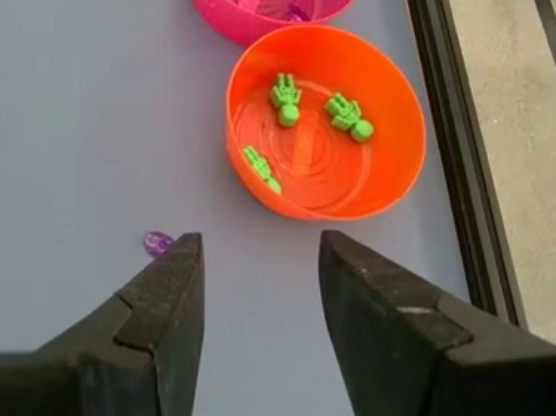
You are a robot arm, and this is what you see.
<question>i need the depth for the orange bowl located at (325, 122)
I need it in mm. Leave out the unit.</question>
<answer>313</answer>
<question>Where is the orange bowl left-right relative to the gripper fingers, and how far (mm)?</question>
<answer>right 62</answer>
